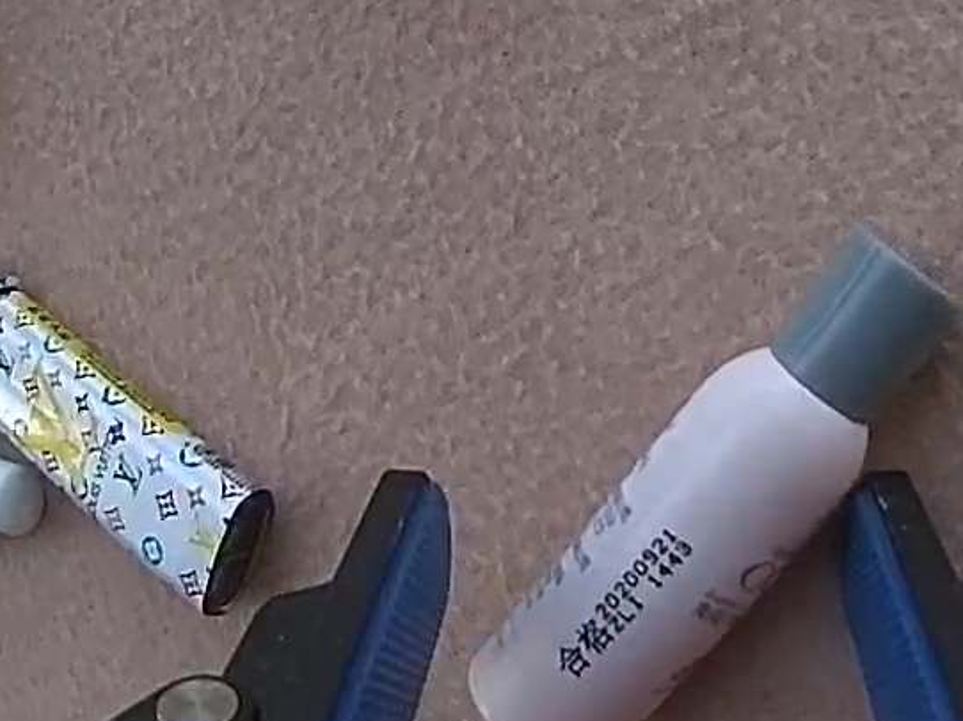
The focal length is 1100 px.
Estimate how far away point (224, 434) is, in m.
0.152
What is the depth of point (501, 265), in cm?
13.9
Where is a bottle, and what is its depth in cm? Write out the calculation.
Position in the image: (699, 549)
Endpoints: (647, 451), (785, 569)
Span in pixels = √((785 − 647)² + (569 − 451)²) = 182 px
True span ≈ 1.9 cm
Distance = focal length × true span ÷ span in pixels = 1100 × 1.9 ÷ 182 = 11.5 cm
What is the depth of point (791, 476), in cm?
10.7
